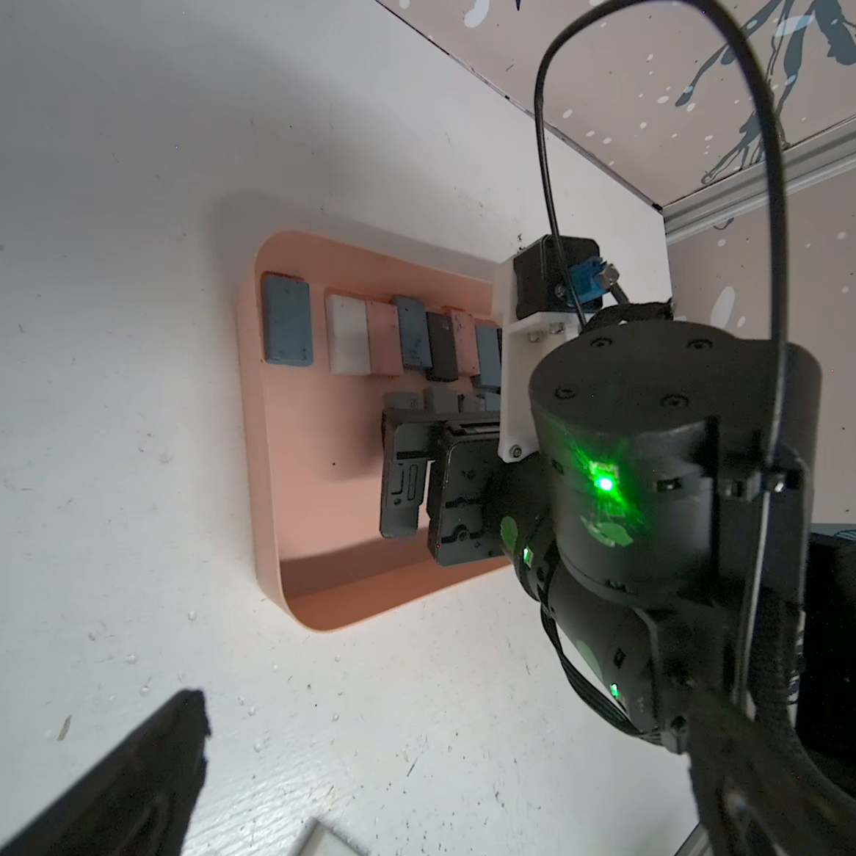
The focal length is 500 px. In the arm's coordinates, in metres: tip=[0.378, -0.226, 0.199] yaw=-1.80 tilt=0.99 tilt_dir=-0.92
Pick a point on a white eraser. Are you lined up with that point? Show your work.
White eraser: at (346, 310)
Where the gripper would land if lowered vertically: (160, 622)
Offset right in the picture ≈ 0.077 m
Offset up in the picture ≈ 0.163 m
Picture right, in the arm's axes = (cos(yaw), sin(yaw)) = (cos(-1.80), sin(-1.80)) = (-0.227, -0.974)
Picture up, in the arm's axes = (-sin(yaw), cos(yaw)) = (0.974, -0.227)
Move = offset right · picture right + offset up · picture up = 0.077 · (-0.227, -0.974) + 0.163 · (0.974, -0.227) = (0.141, -0.112) m
Goal = tip + move = (0.378, -0.226) + (0.141, -0.112) = (0.519, -0.338) m
Distance to move = √(0.141² + (-0.112)²) = 0.180 m
Lined up (within 0.02 m)? 0.180 ≥ 0.02, so no
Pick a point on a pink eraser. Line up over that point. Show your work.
Pink eraser: at (463, 325)
Where the gripper would land if lowered vertically: (160, 622)
Offset right in the picture ≈ 0.177 m
Offset up in the picture ≈ 0.184 m
Picture right, in the arm's axes = (cos(yaw), sin(yaw)) = (cos(-1.80), sin(-1.80)) = (-0.227, -0.974)
Picture up, in the arm's axes = (-sin(yaw), cos(yaw)) = (0.974, -0.227)
Move = offset right · picture right + offset up · picture up = 0.177 · (-0.227, -0.974) + 0.184 · (0.974, -0.227) = (0.139, -0.214) m
Goal = tip + move = (0.378, -0.226) + (0.139, -0.214) = (0.517, -0.440) m
Distance to move = √(0.139² + (-0.214)²) = 0.255 m
Lined up already (within 0.02 m)? 0.255 ≥ 0.02, so no
